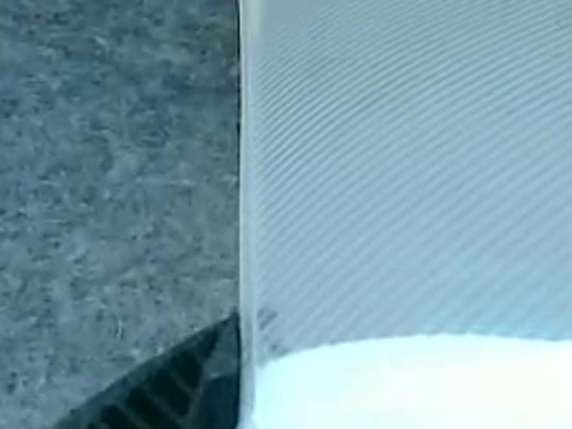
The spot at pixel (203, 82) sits 0.29 meters from the camera.
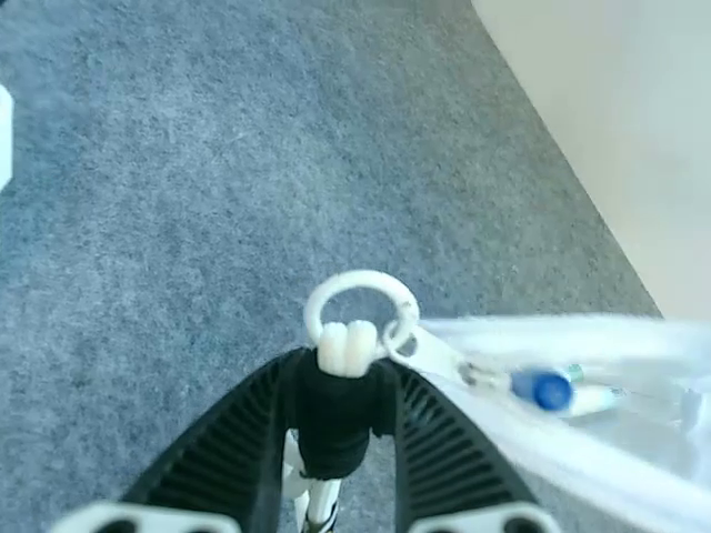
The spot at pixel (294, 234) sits 0.29 meters from the camera.
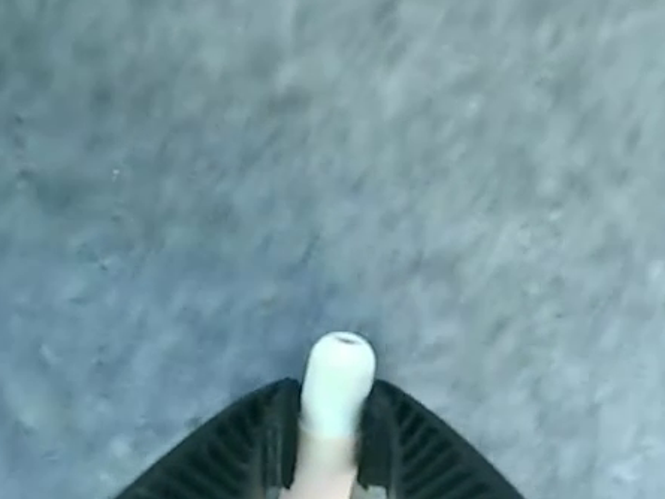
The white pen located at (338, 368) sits 0.12 meters from the camera.
